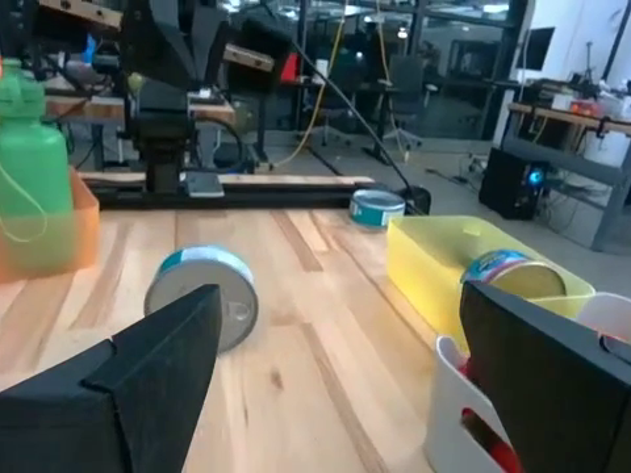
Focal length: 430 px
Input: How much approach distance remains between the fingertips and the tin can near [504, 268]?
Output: The tin can near [504, 268] is 9.3 in ahead.
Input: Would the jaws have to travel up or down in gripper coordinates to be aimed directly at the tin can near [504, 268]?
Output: Move the gripper down.
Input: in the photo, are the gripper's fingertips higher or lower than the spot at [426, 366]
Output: The gripper's fingertips are higher in the photo.
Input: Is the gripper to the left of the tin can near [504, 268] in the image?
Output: Yes
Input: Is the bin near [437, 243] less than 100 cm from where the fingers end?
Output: Yes
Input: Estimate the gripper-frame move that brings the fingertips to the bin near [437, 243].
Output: Shift 5.6 in right, 5.4 in down and 15.2 in forward.
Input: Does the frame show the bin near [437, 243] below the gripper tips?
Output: No.
